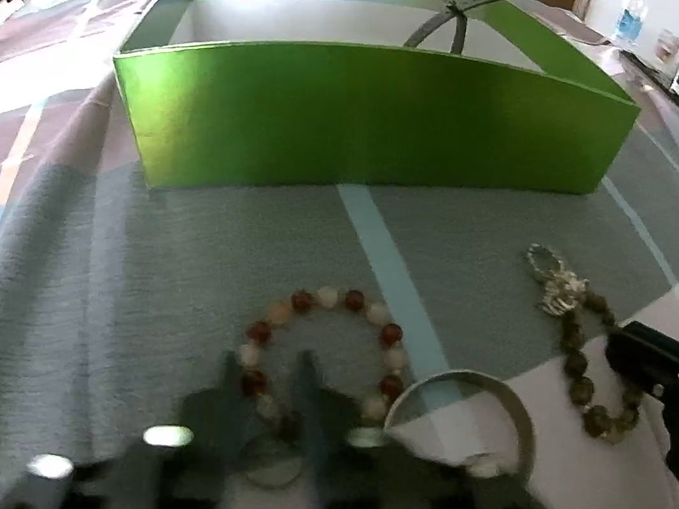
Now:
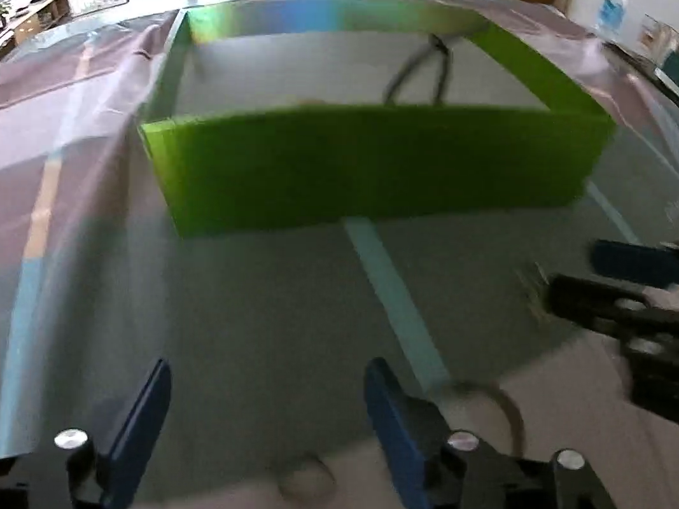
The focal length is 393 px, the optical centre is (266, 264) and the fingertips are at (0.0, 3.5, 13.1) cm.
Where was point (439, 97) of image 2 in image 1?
[452, 53]
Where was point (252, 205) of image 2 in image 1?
[235, 155]
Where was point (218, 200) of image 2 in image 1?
[197, 146]
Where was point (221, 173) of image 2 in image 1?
[201, 113]
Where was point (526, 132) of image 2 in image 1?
[543, 100]
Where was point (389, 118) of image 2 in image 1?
[394, 57]
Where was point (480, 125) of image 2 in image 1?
[495, 83]
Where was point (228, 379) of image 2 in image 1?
[186, 351]
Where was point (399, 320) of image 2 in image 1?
[395, 299]
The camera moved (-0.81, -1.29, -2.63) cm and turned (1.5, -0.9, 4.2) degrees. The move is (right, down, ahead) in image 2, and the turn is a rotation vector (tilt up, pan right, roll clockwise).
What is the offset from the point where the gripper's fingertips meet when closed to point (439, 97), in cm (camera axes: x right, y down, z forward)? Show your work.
Same point in image 1: (452, 53)
Lens distortion: too large to triangulate
Estimated depth ≈ 24.1 cm
Right of the camera ≈ 12.3 cm
Down from the camera ≈ -11.8 cm
Offset = (right, down, depth) - fingertips = (12.3, -11.8, 24.1) - (0.0, 3.5, 13.1) = (12.3, -15.3, 11.0) cm
Would closing now pinch that exact spot? no
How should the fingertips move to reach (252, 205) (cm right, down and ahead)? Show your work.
Same point in image 1: (235, 155)
Lens distortion: small
Without the rotation = (235, 155) rotated by (-1.5, 0.9, -4.2) degrees = (234, 168)
Disparity in y = 168 - 205 = -37 px
Pixels from centre = 168 - 264 = -96 px
Depth = (focal length * move down - pixels from centre * move ahead) / disparity = (393 * (-1.29) - (-96) * (-2.63)) / (-37) = (-506.97 - 252.48) / (-37) = -759.45 / (-37) = 20.5 cm
Right of the camera = (x - centre x) * depth / focal length = (252 - 266) * 20.5 / 393 = -0.7 cm
Down from the camera = (y - centre y) * depth / focal length = (205 - 264) * 20.5 / 393 = -3.1 cm
Offset = (right, down, depth) - fingertips = (-0.7, -3.1, 20.5) - (0.0, 3.5, 13.1) = (-0.7, -6.6, 7.4) cm
Would closing now pinch that exact spot? no
